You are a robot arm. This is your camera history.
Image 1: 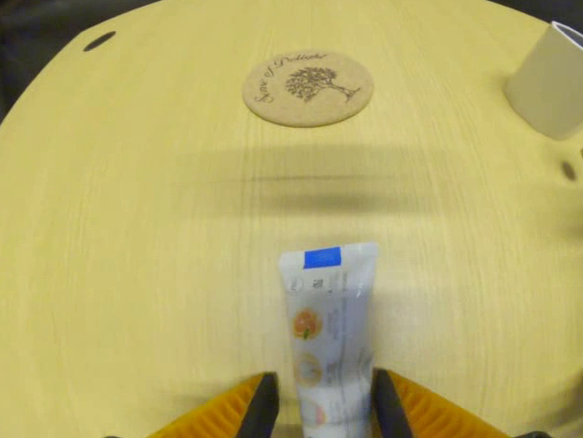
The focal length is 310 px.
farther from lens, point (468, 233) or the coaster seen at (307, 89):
The coaster seen at (307, 89)
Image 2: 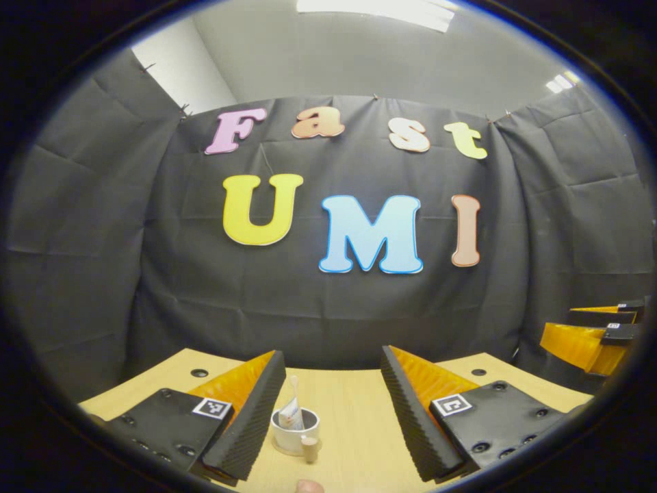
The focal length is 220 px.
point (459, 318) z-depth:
0.792 metres
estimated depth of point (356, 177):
0.925 metres
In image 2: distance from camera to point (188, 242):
0.839 metres
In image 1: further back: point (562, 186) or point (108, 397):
Point (562, 186)
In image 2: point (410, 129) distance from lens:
0.956 metres
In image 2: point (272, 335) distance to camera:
0.788 metres
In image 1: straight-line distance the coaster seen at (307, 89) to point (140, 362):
0.226 metres
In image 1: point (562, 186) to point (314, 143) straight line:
0.186 metres
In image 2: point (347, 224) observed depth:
0.881 metres
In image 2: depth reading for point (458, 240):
0.837 metres
